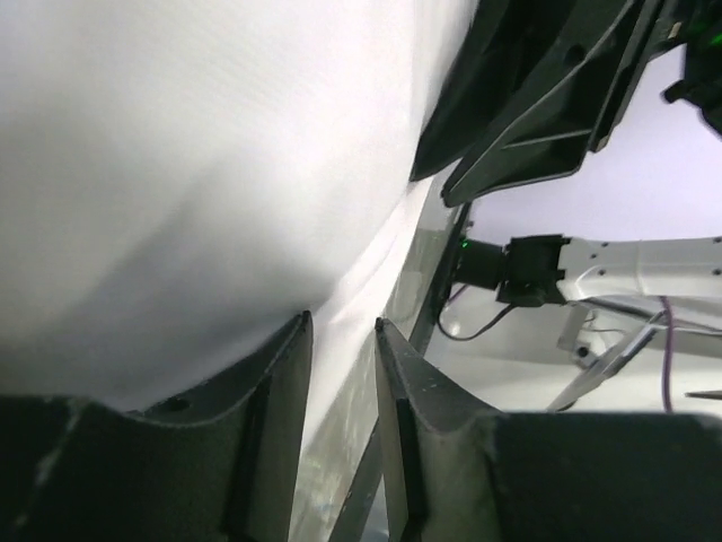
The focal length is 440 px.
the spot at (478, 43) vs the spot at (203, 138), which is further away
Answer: The spot at (478, 43).
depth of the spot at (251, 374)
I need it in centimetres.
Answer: About 9.2 cm.
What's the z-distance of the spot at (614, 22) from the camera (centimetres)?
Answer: About 16.9 cm.
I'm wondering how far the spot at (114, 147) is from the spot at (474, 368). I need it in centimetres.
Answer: About 132.0 cm.
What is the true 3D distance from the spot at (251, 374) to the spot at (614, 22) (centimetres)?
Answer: About 18.7 cm.
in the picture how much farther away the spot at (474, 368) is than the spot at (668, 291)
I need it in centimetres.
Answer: About 83.8 cm.
